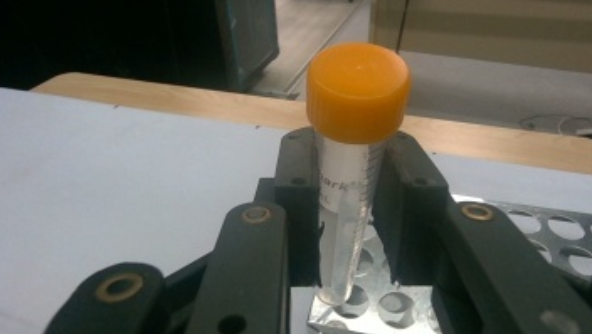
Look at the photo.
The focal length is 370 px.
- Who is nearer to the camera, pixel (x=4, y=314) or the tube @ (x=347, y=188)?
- The tube @ (x=347, y=188) is closest.
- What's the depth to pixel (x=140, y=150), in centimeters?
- 40.9 centimeters or so.
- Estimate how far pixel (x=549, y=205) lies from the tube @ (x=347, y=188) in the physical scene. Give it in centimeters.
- About 32.1 centimeters apart.
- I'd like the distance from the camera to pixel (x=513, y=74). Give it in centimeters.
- It's about 197.8 centimeters away.
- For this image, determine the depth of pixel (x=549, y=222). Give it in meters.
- Its depth is about 0.206 meters.
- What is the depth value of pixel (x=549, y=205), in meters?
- It's about 0.315 meters away.
